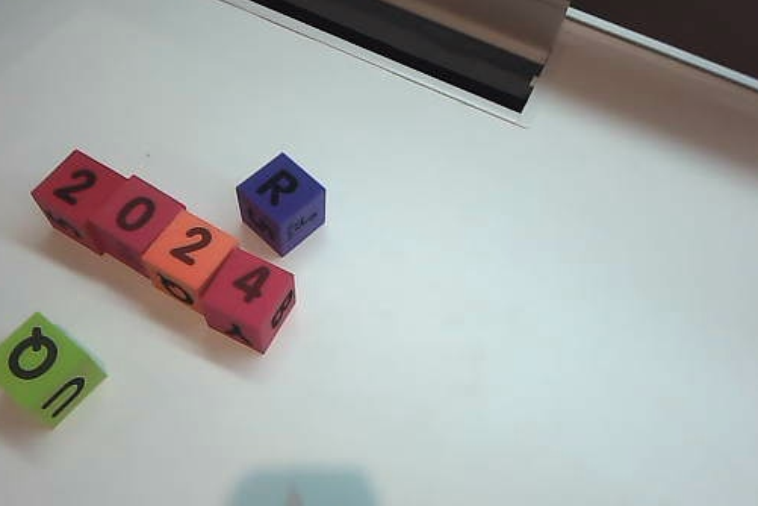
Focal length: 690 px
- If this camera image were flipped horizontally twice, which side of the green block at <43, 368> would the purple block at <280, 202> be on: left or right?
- Right.
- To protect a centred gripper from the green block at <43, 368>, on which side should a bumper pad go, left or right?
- Left.
